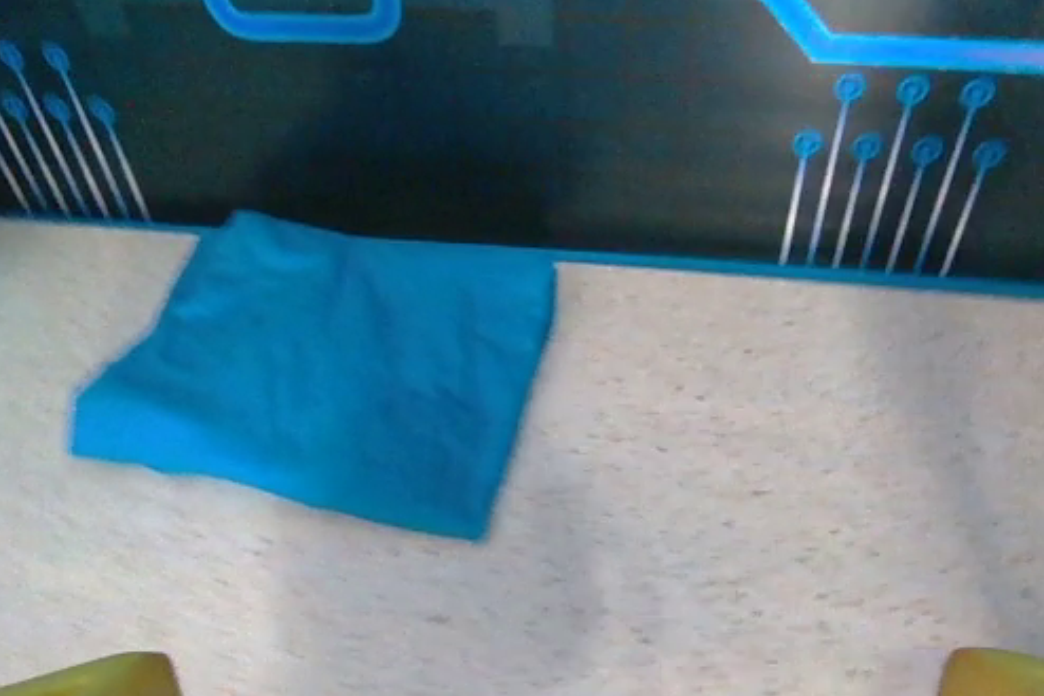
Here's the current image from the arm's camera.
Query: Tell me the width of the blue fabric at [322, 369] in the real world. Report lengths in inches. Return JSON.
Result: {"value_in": 9.2}
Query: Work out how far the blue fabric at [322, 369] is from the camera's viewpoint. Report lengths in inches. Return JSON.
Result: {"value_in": 18.8}
